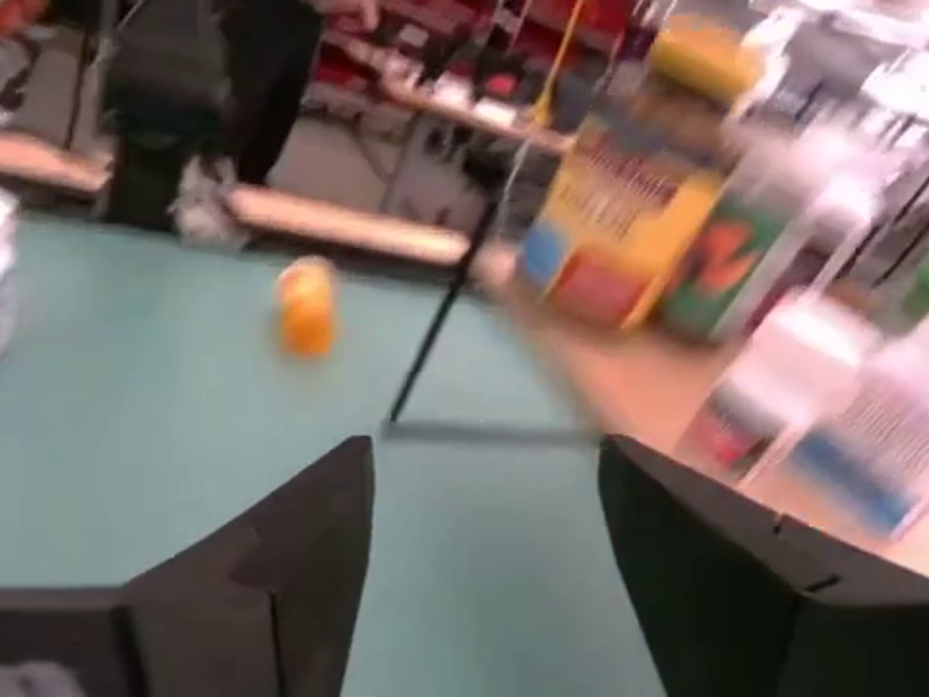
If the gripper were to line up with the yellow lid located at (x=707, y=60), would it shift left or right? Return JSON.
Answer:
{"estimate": "right"}
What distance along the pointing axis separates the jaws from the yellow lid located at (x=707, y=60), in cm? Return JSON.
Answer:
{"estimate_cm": 17.4}
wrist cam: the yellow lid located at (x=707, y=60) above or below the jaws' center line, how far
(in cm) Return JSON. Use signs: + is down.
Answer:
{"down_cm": -7.7}
